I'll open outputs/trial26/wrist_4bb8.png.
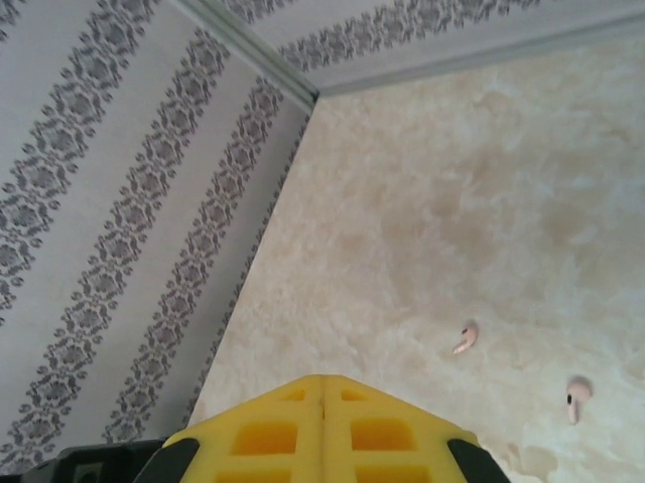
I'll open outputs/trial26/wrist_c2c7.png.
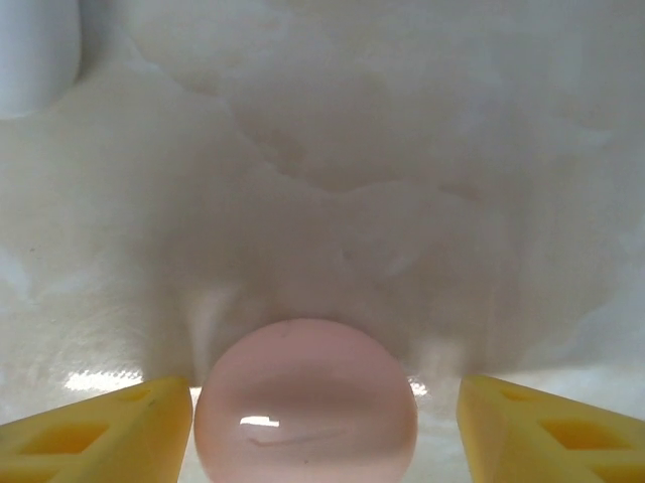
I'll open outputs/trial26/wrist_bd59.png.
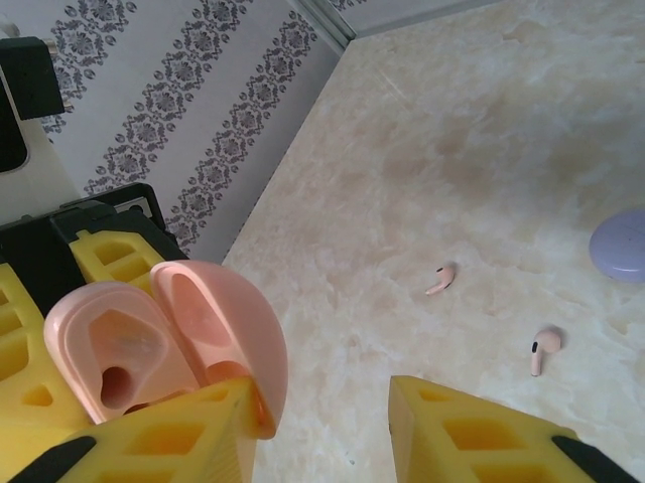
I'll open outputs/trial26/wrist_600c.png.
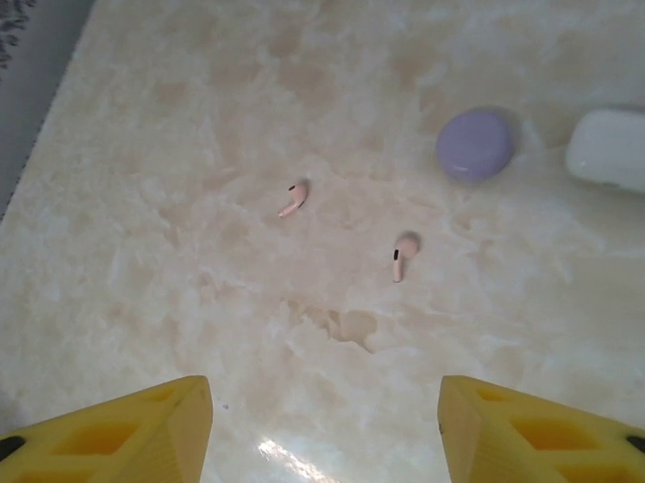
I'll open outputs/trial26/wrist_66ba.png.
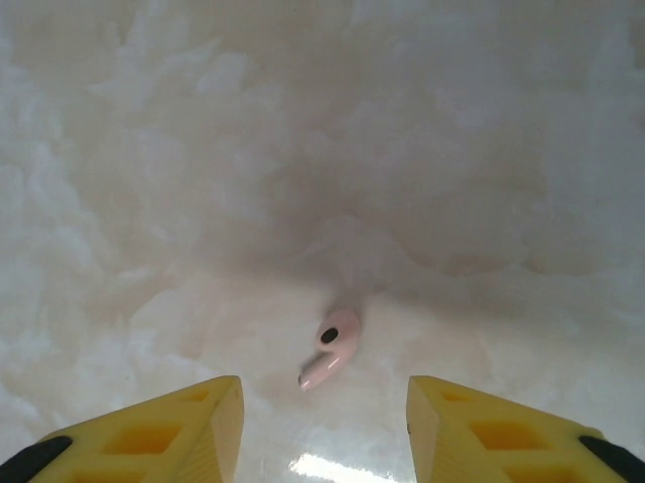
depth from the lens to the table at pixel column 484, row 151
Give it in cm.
approximately 12.3 cm
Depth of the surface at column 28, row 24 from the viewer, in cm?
approximately 16.8 cm
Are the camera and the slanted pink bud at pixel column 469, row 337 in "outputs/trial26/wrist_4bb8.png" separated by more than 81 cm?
no
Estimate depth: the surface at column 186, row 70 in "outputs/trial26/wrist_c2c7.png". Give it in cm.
approximately 7.9 cm
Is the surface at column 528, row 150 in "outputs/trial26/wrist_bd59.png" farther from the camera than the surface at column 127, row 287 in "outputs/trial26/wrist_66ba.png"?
yes
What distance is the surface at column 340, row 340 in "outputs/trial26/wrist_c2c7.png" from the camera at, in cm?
approximately 8.1 cm
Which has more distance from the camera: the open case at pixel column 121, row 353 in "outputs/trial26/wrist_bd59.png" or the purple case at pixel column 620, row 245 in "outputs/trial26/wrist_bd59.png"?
the purple case
